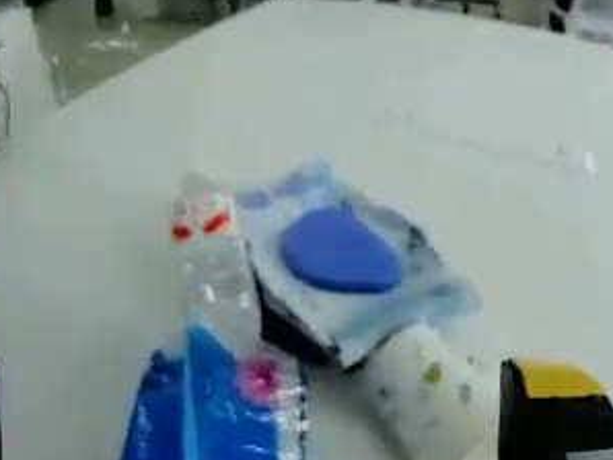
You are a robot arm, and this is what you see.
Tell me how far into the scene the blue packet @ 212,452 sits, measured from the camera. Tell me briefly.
I'd say 21.1 cm.
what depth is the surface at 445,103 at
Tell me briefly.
Estimated at 54.1 cm.
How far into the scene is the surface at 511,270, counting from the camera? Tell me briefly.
Approximately 32.6 cm.
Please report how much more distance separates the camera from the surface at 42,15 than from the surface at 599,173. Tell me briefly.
331.7 cm farther.
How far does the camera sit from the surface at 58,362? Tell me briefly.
The depth is 26.9 cm.
